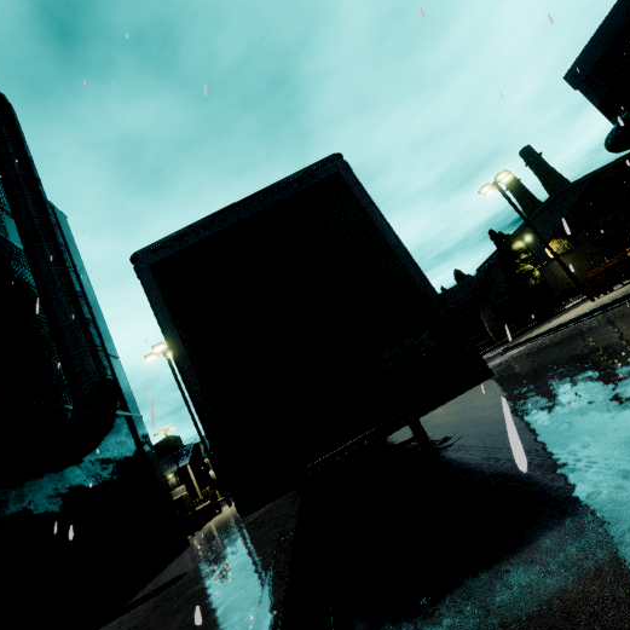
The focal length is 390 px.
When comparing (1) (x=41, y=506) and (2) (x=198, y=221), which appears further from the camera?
(1) (x=41, y=506)

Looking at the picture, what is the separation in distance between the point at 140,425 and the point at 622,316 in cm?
1723

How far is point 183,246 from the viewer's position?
13.4 ft

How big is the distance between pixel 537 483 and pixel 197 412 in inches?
141

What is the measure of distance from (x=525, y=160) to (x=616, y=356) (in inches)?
3202

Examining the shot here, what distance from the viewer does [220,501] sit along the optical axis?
39.1m

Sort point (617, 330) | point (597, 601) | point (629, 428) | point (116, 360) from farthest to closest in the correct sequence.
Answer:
point (116, 360)
point (617, 330)
point (629, 428)
point (597, 601)

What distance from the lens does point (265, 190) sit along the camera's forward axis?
4.28 meters

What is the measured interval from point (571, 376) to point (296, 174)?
7493 millimetres

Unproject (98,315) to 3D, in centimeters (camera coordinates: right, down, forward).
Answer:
(-888, -4, 1535)

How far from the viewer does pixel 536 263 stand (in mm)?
54799

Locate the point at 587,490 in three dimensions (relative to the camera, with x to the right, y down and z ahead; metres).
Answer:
(2.35, 1.52, 3.54)

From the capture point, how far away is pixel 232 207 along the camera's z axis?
4.24m

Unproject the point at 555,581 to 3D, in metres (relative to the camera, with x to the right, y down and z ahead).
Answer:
(1.54, 1.71, 2.63)

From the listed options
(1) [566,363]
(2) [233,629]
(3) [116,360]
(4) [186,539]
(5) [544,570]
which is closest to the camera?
(5) [544,570]

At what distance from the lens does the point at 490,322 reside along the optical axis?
43283mm

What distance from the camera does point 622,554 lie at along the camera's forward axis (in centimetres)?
255

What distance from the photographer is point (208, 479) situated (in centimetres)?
5230

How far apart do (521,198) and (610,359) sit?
3345 inches

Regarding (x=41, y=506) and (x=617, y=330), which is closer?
(x=41, y=506)

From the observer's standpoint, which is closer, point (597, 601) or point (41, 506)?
point (597, 601)

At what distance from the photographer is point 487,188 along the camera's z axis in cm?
2686

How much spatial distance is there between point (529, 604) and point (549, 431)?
3.70m
